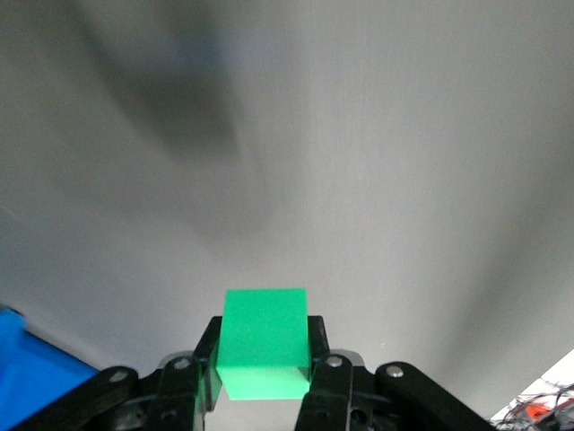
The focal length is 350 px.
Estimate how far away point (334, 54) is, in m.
0.160
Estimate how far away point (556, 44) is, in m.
0.168
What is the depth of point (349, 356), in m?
0.127
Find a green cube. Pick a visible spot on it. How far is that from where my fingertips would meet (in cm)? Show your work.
Where the fingertips would meet: pixel (267, 350), depth ≈ 16.4 cm
Green cube: pixel (264, 343), depth ≈ 12.9 cm
Forward = object depth − fingertip depth = 12.9 − 16.4 = -3.5 cm
Right of the fingertips ≈ 0.1 cm
Down from the fingertips ≈ -1.6 cm
Straight-line distance = √(forward² + right² + down²) = √((-3.5)² + 0.1² + (-1.6)²) = 3.8 cm
